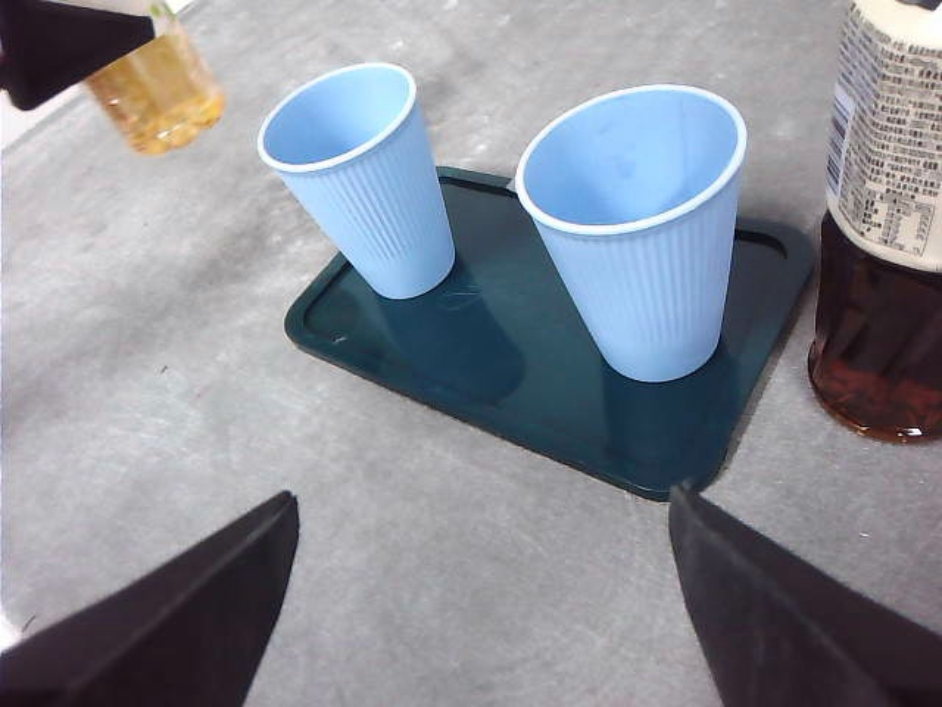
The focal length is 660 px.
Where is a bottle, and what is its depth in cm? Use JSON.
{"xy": [875, 360], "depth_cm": 23.5}
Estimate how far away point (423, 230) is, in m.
0.355
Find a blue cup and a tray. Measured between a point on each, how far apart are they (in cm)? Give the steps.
Blue cup: pixel (393, 239), depth ≈ 34.8 cm
Tray: pixel (495, 349), depth ≈ 34.6 cm
Offset across the image ≈ 7.9 cm
Depth offset = 34.8 - 34.6 = 0.2 cm
Straight-line distance = √(offset across the image² + depth offset²) = √(7.9² + 0.2²) = 7.9 cm
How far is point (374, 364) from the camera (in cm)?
36.3
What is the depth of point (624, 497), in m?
0.282
